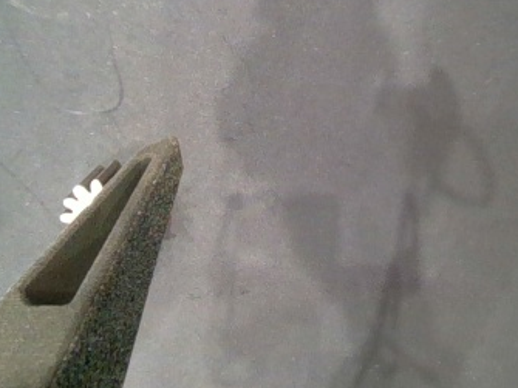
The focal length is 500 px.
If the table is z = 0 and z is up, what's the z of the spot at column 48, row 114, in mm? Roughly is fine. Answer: Around 0 mm
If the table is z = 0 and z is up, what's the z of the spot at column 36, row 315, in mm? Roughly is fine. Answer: Around 206 mm
